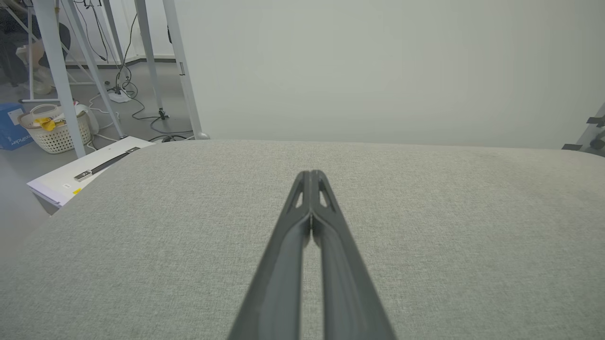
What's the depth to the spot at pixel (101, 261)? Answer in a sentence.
The depth of the spot at pixel (101, 261) is 217 mm.
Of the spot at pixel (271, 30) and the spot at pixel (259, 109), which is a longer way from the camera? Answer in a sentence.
Out of the spot at pixel (271, 30) and the spot at pixel (259, 109), the one further from the camera is the spot at pixel (259, 109).
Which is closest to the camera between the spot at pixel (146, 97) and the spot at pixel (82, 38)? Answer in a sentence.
Of the spot at pixel (146, 97) and the spot at pixel (82, 38), the shallower in depth is the spot at pixel (82, 38).
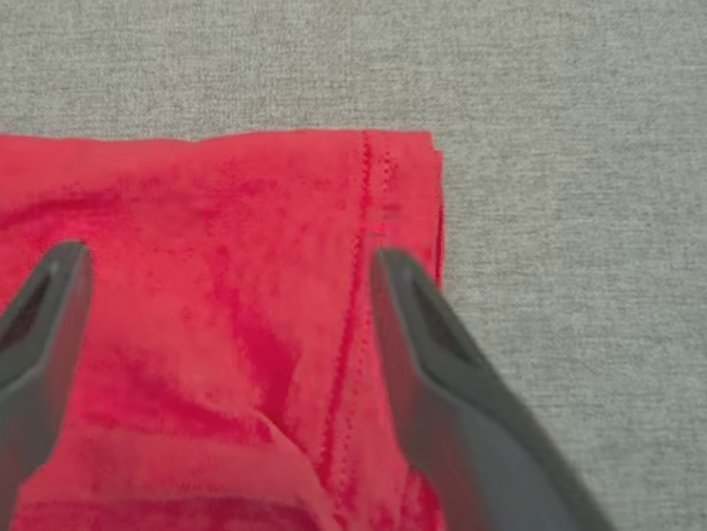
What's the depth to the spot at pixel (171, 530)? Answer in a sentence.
The depth of the spot at pixel (171, 530) is 152 mm.
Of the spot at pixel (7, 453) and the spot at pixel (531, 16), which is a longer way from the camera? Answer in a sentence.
Out of the spot at pixel (7, 453) and the spot at pixel (531, 16), the one further from the camera is the spot at pixel (531, 16).
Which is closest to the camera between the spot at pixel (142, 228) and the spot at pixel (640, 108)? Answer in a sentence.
Of the spot at pixel (142, 228) and the spot at pixel (640, 108), the shallower in depth is the spot at pixel (142, 228).
